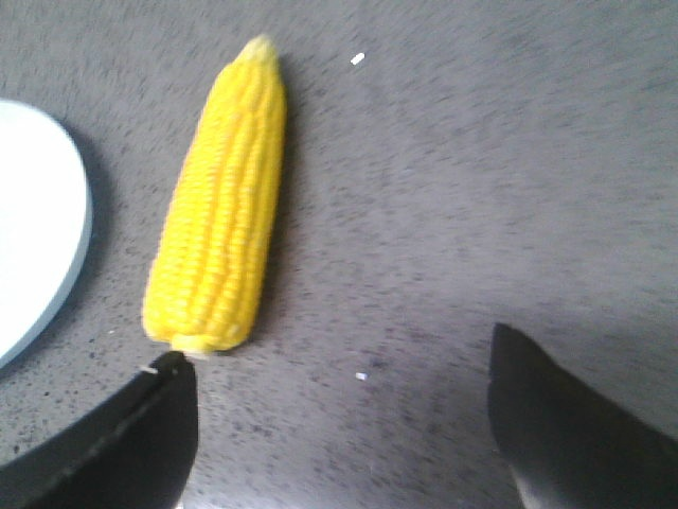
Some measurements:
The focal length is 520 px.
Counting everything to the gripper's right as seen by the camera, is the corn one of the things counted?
no
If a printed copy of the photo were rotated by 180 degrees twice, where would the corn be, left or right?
left
